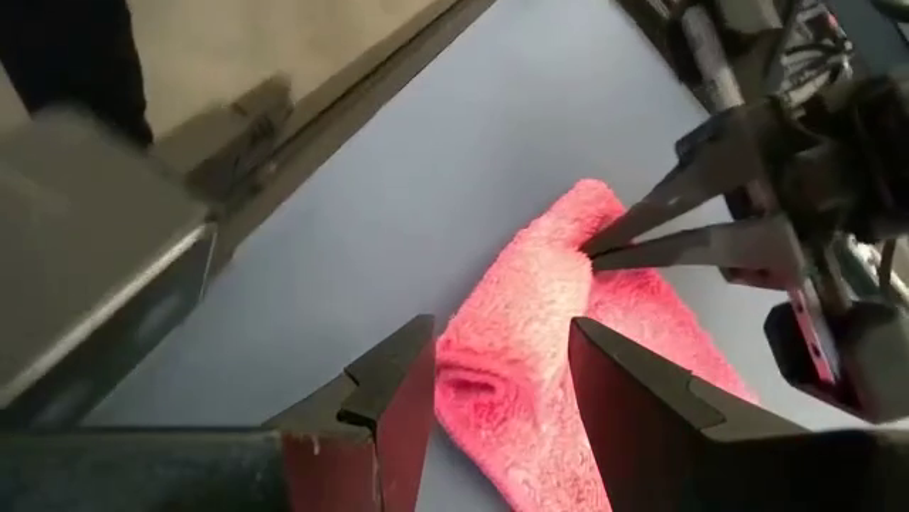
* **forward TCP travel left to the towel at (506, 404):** 3.0 cm
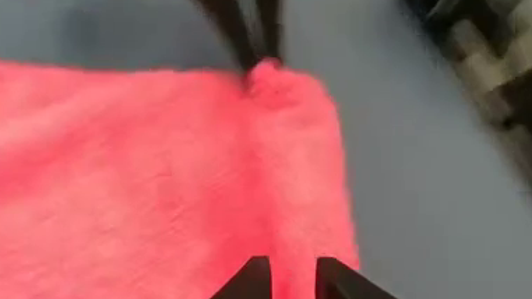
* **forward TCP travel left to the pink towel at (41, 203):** 7.8 cm
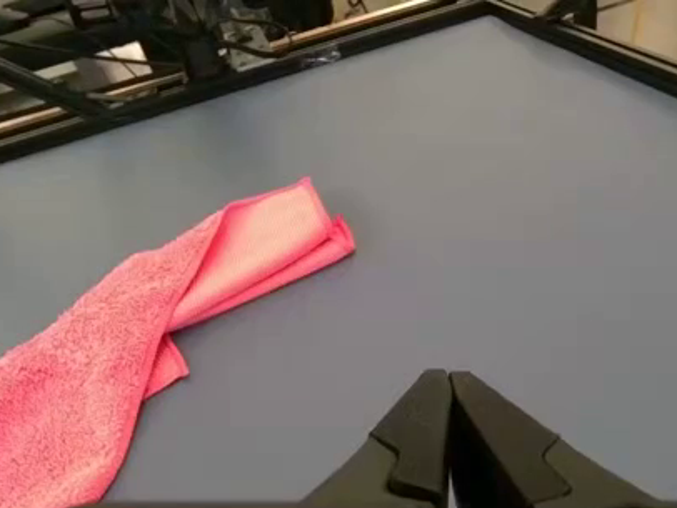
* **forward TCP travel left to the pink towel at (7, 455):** 13.8 cm
